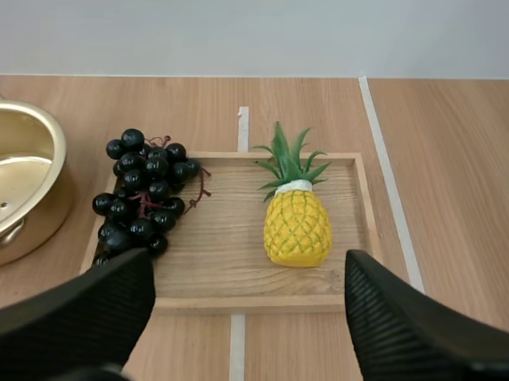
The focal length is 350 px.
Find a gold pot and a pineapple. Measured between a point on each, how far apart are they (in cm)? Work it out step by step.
Gold pot: pixel (28, 209), depth ≈ 26.7 cm
Pineapple: pixel (298, 227), depth ≈ 27.5 cm
Gap across the image ≈ 21.1 cm
Depth gap = 27.5 - 26.7 = 0.8 cm
Total distance = √(gap across the image² + depth gap²) = √(21.1² + 0.8²) = 21.1 cm
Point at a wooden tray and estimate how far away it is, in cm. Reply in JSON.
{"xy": [215, 269], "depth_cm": 31.0}
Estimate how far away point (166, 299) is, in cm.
28.0
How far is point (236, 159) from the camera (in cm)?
36.7
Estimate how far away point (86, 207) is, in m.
0.35
